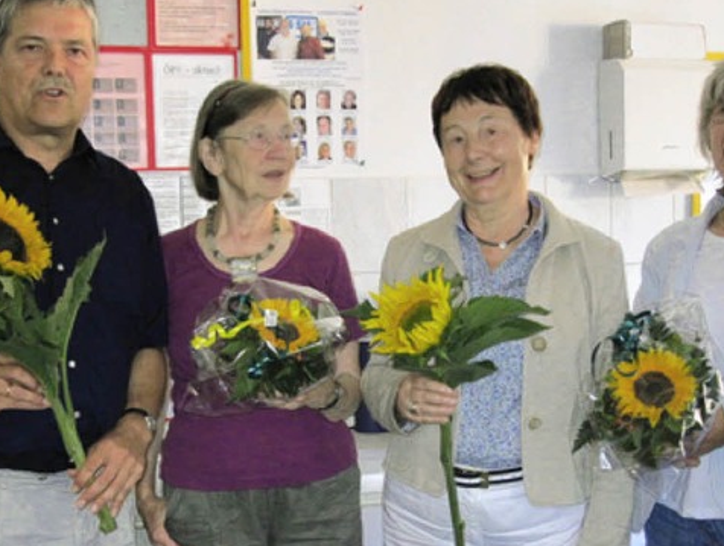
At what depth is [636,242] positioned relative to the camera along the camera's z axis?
2.88 meters

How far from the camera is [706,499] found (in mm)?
1538

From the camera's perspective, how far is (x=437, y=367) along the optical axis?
1.38 metres

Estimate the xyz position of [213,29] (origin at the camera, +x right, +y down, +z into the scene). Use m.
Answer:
(-0.41, -0.67, 2.60)

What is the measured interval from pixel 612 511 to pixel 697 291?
41 centimetres

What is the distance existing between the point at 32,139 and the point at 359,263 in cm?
128

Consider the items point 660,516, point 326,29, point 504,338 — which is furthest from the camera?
point 326,29

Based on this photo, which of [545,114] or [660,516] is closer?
[660,516]

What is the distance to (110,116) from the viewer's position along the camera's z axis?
2.59m

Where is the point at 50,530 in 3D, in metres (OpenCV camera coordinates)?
(-0.50, 0.41, 1.51)

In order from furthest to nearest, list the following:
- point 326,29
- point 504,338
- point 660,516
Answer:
point 326,29 > point 660,516 > point 504,338

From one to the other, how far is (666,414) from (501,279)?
0.37 m

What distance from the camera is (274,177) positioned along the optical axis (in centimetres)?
174

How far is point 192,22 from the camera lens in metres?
2.59

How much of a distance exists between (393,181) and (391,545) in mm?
1312

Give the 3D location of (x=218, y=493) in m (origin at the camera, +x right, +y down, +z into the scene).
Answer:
(-0.25, 0.39, 1.64)

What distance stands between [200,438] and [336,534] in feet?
0.98

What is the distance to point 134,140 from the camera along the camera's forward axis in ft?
8.57

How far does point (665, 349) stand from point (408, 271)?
48cm

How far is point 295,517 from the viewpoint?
5.44 feet

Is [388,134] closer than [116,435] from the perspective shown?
No

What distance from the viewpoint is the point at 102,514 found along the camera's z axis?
1.49 metres
